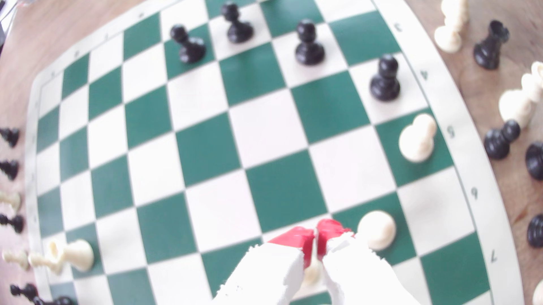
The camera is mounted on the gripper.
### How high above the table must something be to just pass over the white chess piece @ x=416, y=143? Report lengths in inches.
1.0 inches

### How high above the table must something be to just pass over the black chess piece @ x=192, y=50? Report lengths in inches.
1.2 inches

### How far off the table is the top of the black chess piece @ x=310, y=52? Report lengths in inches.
1.2 inches

